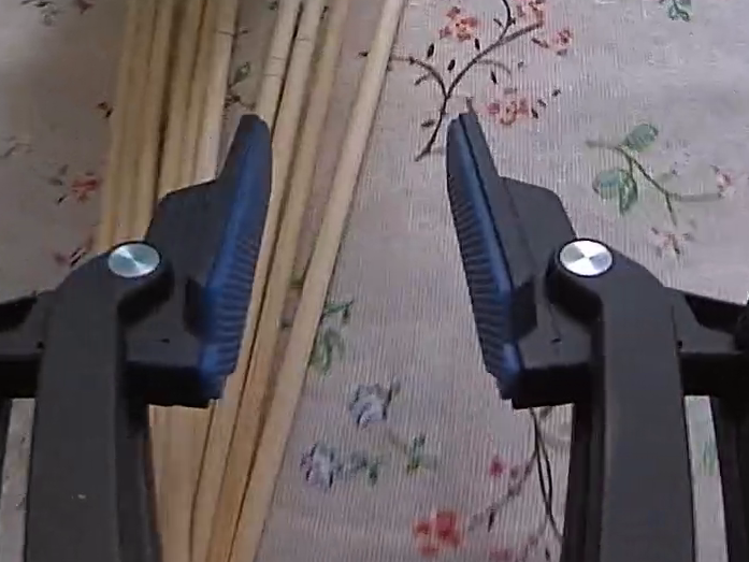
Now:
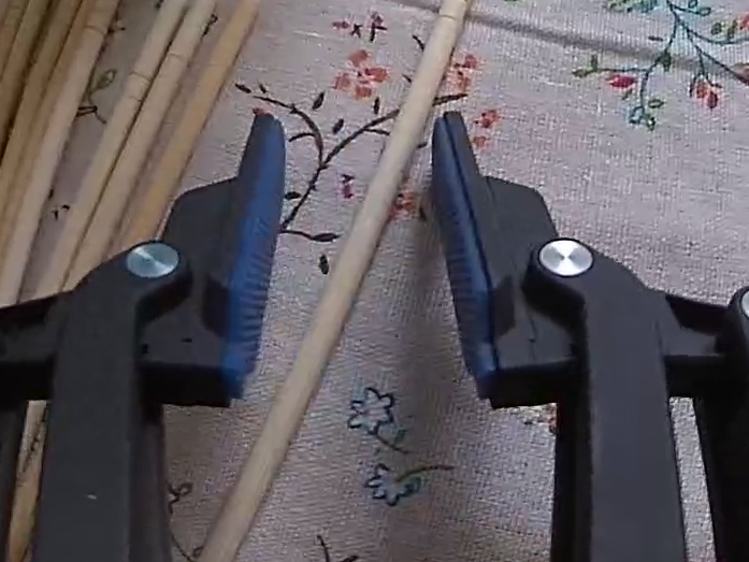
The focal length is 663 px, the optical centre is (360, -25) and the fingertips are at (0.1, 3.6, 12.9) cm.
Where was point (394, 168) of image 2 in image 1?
[503, 86]
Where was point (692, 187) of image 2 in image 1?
[727, 53]
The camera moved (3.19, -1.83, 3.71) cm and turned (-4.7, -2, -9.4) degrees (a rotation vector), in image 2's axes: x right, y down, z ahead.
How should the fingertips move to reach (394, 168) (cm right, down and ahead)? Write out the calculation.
Same point in image 1: (503, 86)
Lens distortion: small
Corrected for the turn = (503, 86) rotated by (4.7, 2, 9.4) degrees = (510, 55)
Disparity in x = 510 − 394 = 116 px
Pixels from centre = 510 − 360 = 150 px
Depth = (focal length × move right − pixels from centre × move ahead) ÷ disparity = (663 × 3.19 − 150 × 3.71) ÷ 116 = (2114.97 − 556.5) ÷ 116 = 1558.47 ÷ 116 = 13.4 cm
Right of the camera = (x − centre x) × depth ÷ focal length = (394 − 360) × 13.4 ÷ 663 = 0.7 cm
Down from the camera = (y − centre y) × depth ÷ focal length = (168 − (-25)) × 13.4 ÷ 663 = 3.9 cm
Offset = (right, down, depth) − fingertips = (0.7, 3.9, 13.4) − (0.1, 3.6, 12.9) = (0.6, 0.3, 0.5) cm
Between the fingers? yes
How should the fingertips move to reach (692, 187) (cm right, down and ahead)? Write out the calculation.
Same point in image 1: (727, 53)
Lens distortion: noticeable, but triangulation still works here
Corrected for the turn = (727, 53) rotated by (4.7, 2, 9.4) degrees = (740, 61)
Disparity in y = 61 − 187 = -126 px
Pixels from centre = 61 − (-25) = 86 px
Depth = (focal length × move down − pixels from centre × move ahead) ÷ disparity = (663 × (-1.83) − 86 × 3.71) ÷ (-126) = (-1213.29 − 319.06) ÷ (-126) = -1532.35 ÷ (-126) = 12.2 cm
Right of the camera ≈ 7.1 cm
Down from the camera ≈ 4.4 cm
Offset = (right, down, depth) − fingertips = (7.1, 4.4, 12.2) − (0.1, 3.6, 12.9) = (7.0, 0.8, -0.7) cm
Between the fingers? no
